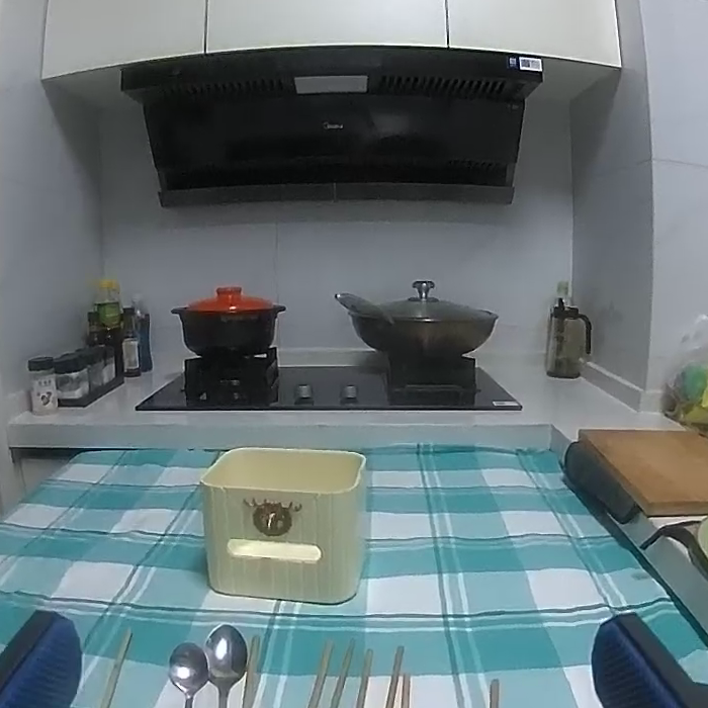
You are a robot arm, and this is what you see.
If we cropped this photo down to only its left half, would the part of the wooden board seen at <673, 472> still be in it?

No.

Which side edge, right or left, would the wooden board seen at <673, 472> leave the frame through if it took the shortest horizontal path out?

Right.

